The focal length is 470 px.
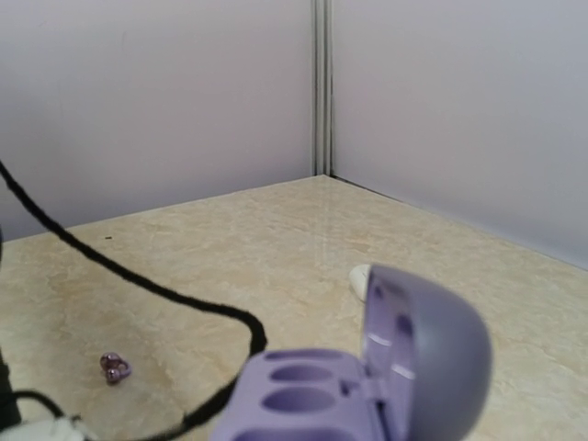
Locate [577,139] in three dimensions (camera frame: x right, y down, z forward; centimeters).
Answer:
(39.2, -11.1, 57.3)

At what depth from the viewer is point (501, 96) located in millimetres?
660

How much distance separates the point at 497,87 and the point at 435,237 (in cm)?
24.8

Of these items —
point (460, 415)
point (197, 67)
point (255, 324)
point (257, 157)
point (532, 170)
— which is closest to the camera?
point (460, 415)

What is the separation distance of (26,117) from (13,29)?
0.140 m

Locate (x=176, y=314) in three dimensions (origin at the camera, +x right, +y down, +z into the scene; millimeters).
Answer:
(-120, 100, 488)

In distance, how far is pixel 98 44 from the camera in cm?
72.1

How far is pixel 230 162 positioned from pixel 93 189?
276mm

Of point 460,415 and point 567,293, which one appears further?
point 567,293

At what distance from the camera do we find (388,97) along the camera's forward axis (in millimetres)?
860

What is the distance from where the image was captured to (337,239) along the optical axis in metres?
0.675

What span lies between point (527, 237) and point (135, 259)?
22.69 inches

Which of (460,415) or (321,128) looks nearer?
(460,415)

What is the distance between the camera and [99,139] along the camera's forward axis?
770 millimetres

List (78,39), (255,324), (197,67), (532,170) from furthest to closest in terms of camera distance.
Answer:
(197,67)
(78,39)
(532,170)
(255,324)

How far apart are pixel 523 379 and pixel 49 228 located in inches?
29.43

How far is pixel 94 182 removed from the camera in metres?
0.787

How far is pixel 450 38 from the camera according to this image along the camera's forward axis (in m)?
0.711

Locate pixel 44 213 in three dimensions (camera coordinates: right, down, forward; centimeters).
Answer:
(-42.1, -1.2, 75.0)

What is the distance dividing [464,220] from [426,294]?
736 mm

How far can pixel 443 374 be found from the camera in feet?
0.234

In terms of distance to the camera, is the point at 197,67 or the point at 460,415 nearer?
the point at 460,415

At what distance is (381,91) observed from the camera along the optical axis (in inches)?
34.22
